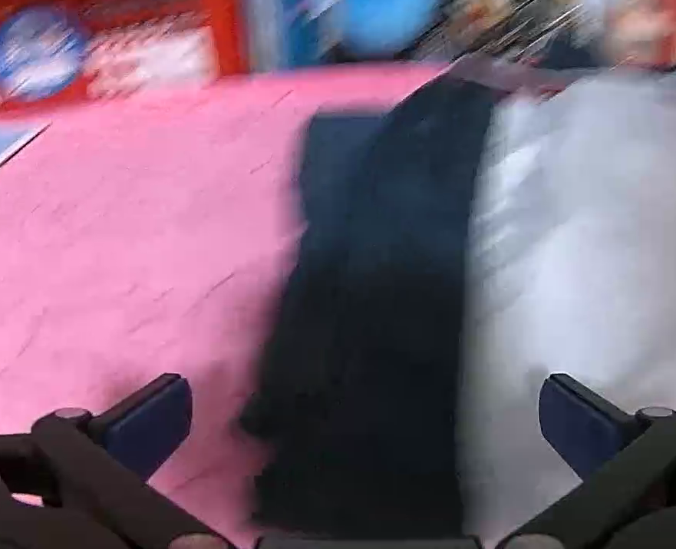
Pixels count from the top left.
Give me the range from the camera to the point at (67, 235). Reply in plain English.
Answer:
Its depth is about 0.27 metres.
Give me the depth of the point at (289, 129). Reply in plain English.
Answer:
Its depth is about 0.34 metres.
Need depth of the point at (38, 285) from the camera. Reply in plain English.
Answer:
Close to 0.24 metres.
